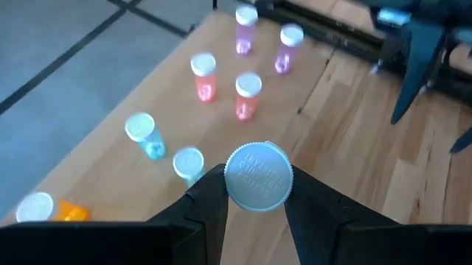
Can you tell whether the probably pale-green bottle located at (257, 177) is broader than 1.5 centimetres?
yes

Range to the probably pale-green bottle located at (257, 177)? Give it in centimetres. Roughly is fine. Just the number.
9

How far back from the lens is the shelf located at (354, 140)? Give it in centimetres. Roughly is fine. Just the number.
46

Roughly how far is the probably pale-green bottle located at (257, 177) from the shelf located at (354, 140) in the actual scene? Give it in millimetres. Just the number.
428

